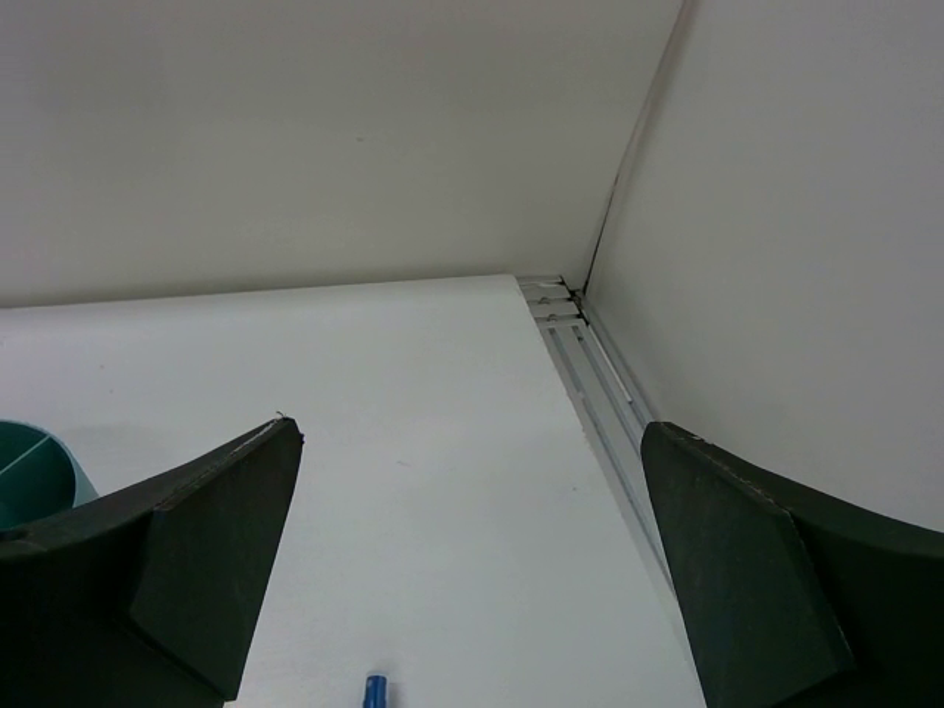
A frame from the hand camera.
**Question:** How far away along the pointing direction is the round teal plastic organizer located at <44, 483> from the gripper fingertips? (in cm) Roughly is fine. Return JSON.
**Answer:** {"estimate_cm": 10}

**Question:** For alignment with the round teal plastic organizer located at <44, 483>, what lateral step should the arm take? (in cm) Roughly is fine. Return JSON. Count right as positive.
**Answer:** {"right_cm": -28}

